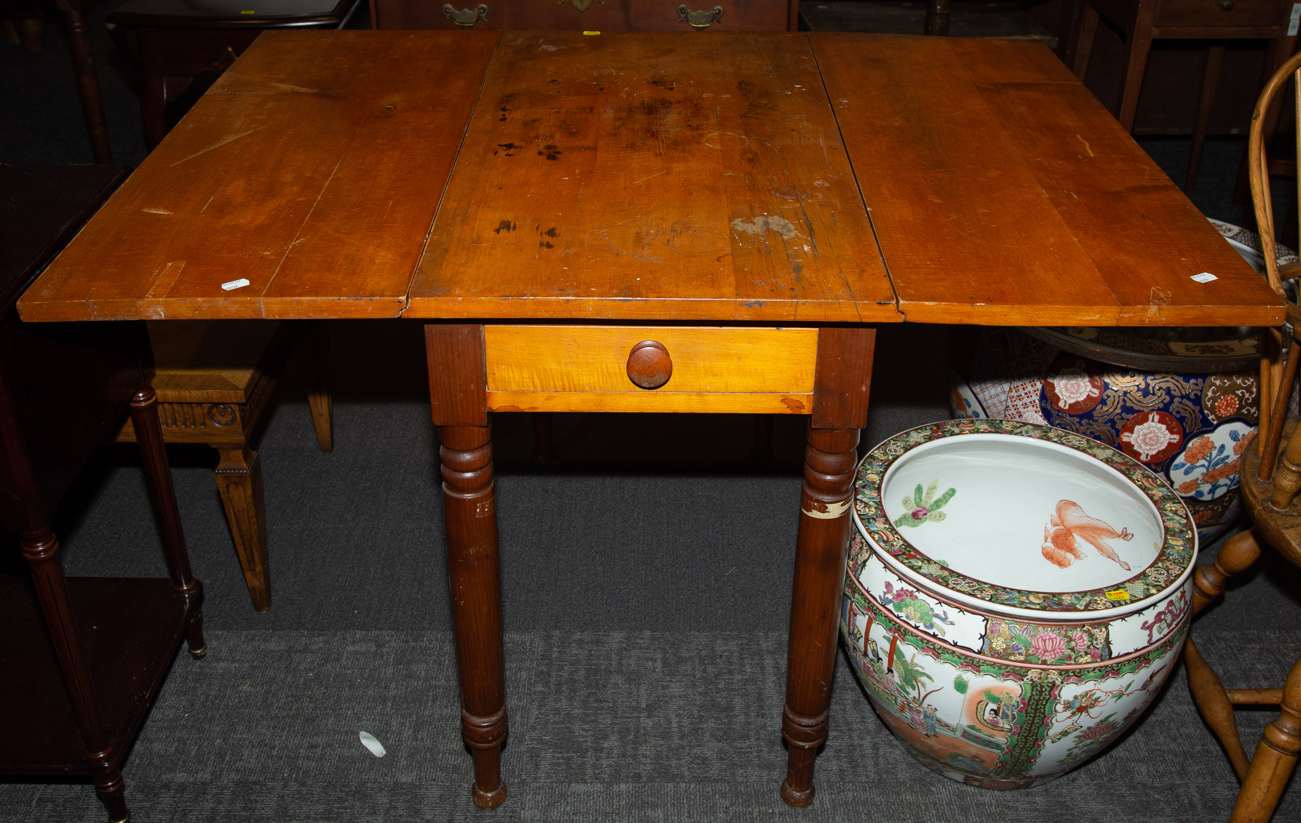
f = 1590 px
- Estimate how far from the lens the chinese porcelain fish bowl at pixel (1012, 595) is. I need it in m.
- about 1.99 m
- Distance of the turned wooden table leg at pixel (471, 542) from the lens, in m?
- about 1.98 m
- how far is it the turned wooden table leg at pixel (471, 542) to the chinese porcelain fish bowl at pixel (1012, 595)
I need it in m.
- about 0.68 m
